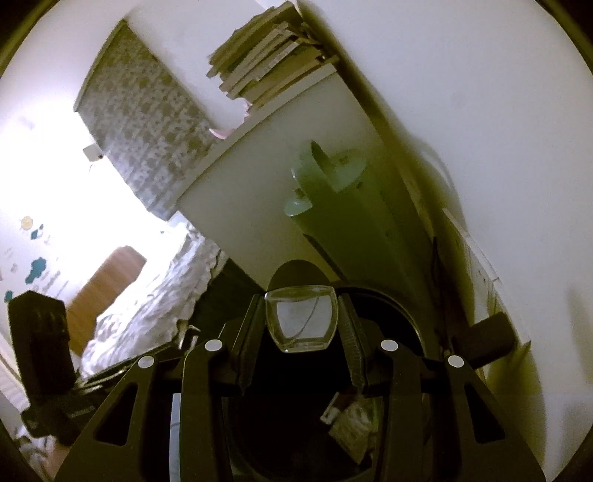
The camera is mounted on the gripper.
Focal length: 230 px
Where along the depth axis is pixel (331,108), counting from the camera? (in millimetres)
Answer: 431
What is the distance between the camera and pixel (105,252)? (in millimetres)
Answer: 2172
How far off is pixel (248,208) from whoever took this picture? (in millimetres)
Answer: 600
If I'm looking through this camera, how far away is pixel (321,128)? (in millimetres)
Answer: 460
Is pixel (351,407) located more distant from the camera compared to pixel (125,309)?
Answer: no
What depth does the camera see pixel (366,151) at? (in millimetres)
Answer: 480
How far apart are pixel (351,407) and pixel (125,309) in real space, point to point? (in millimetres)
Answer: 2343
